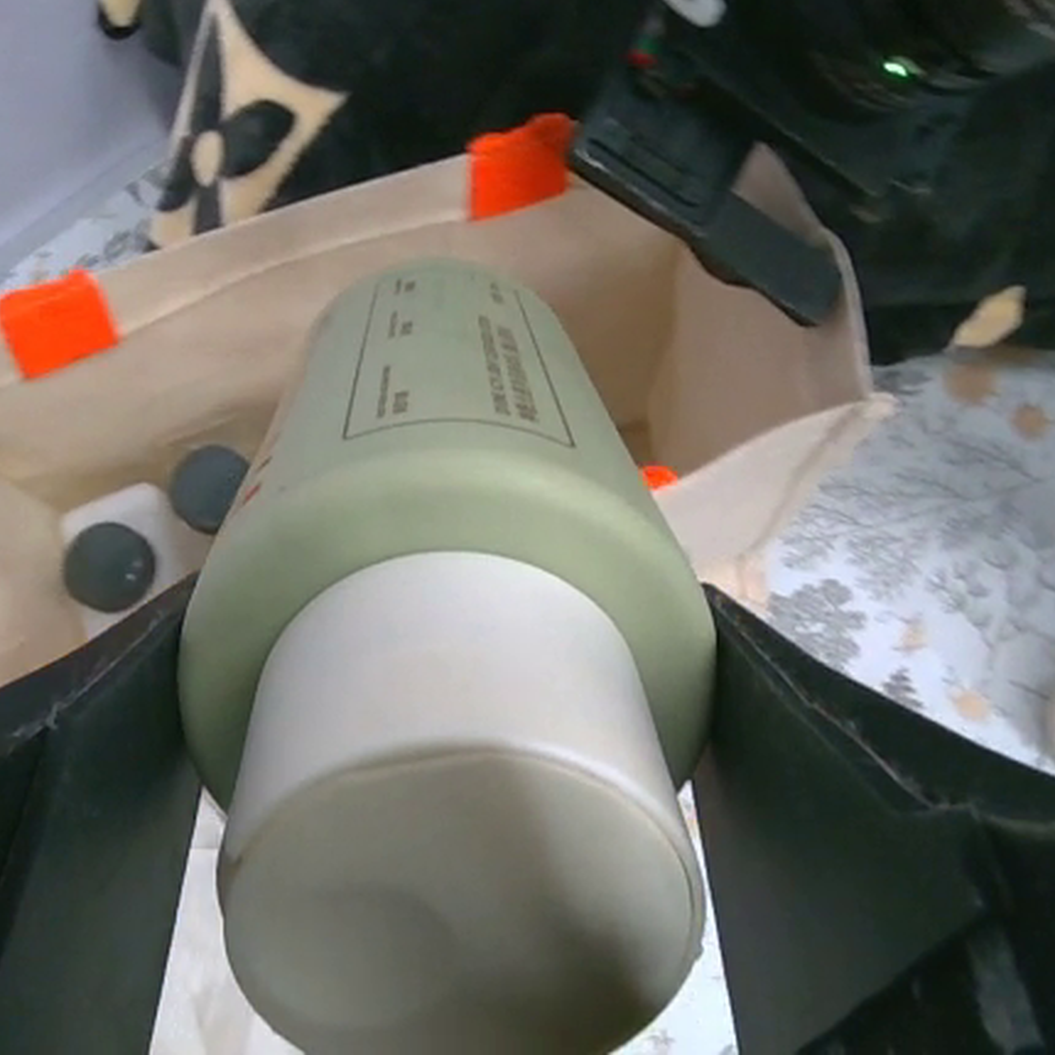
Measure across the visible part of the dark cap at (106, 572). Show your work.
True size ≈ 3.4 cm
Endpoints: (89, 608), (128, 529)
Size in the image = sqrt((128 - 89)^2 + (608 - 529)^2) = 88 px
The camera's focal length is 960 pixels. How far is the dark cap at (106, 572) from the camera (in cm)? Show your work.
Depth = focal length * true size / size in the image = 960 * 3.4 / 88 = 37.1 cm
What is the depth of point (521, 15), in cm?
39.3
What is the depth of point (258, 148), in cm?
42.9
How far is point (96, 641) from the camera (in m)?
0.114
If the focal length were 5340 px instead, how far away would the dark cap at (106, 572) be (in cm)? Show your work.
Depth = focal length * true size / size in the image = 5340 * 3.4 / 88 = 206.3 cm
